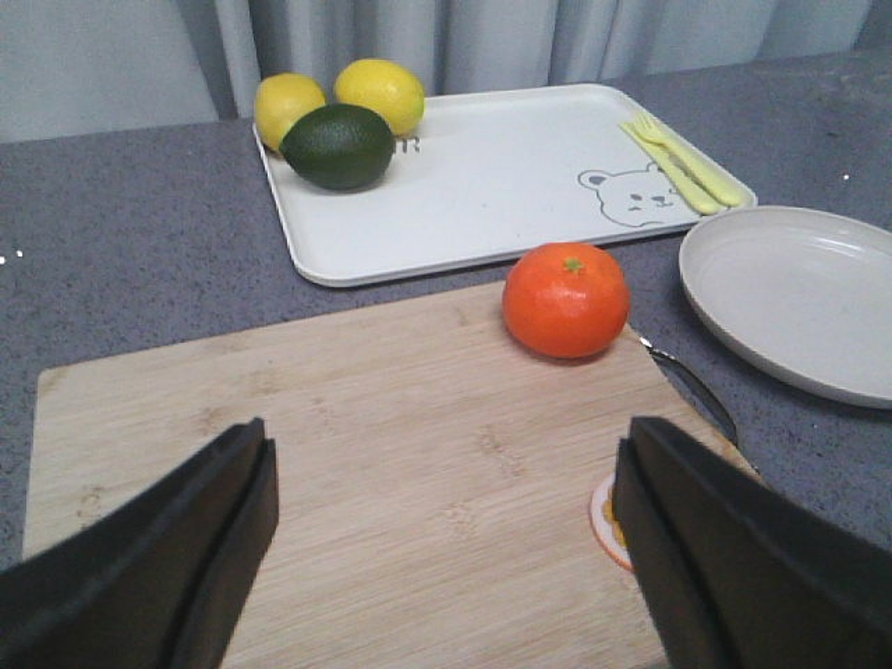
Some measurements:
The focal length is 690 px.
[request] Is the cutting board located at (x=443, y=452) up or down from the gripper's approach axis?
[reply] down
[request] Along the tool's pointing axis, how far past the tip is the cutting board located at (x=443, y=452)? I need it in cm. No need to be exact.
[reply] 20 cm
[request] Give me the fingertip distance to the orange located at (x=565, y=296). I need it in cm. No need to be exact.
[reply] 26 cm
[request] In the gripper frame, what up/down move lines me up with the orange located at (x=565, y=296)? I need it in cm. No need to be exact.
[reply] down: 5 cm
